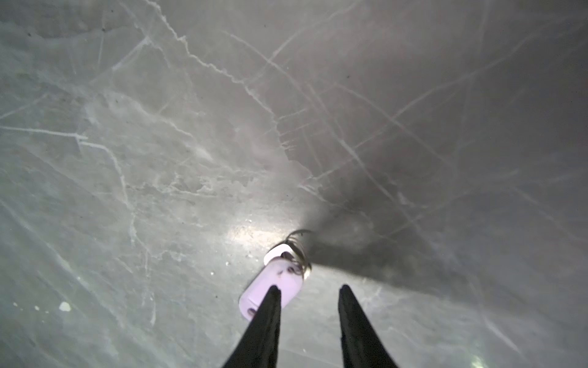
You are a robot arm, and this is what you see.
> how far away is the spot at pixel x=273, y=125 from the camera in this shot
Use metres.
0.099
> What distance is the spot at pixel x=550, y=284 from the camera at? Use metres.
0.090
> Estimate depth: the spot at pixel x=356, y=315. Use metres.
0.074
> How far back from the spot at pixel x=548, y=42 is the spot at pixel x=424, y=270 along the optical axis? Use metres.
0.026
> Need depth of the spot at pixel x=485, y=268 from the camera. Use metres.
0.094
